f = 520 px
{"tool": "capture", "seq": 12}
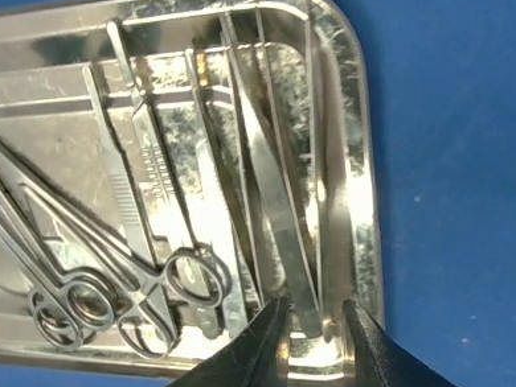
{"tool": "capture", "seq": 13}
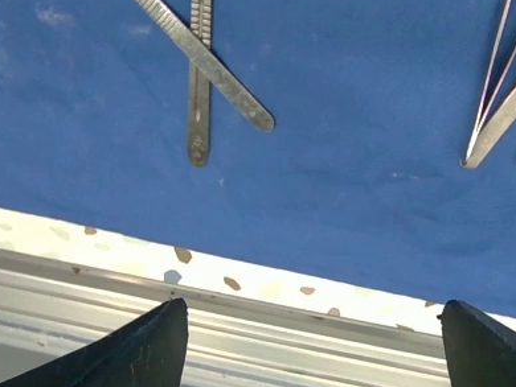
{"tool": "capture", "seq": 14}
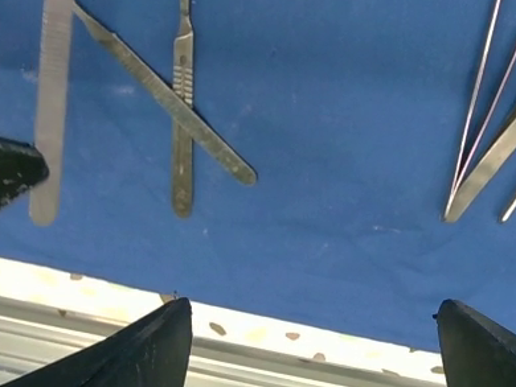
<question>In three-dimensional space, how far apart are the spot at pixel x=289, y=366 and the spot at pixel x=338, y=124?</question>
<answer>0.186 m</answer>
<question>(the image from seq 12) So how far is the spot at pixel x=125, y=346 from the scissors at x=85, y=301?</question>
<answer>0.029 m</answer>
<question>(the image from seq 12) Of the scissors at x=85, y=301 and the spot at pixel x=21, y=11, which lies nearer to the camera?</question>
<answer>the spot at pixel x=21, y=11</answer>
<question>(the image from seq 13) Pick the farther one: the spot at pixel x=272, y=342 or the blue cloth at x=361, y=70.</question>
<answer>the spot at pixel x=272, y=342</answer>
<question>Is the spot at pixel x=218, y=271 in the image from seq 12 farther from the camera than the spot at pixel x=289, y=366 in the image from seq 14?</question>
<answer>no</answer>
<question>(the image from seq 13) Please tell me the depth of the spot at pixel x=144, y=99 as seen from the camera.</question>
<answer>0.278 m</answer>
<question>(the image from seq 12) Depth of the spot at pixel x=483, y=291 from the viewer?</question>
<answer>0.184 m</answer>
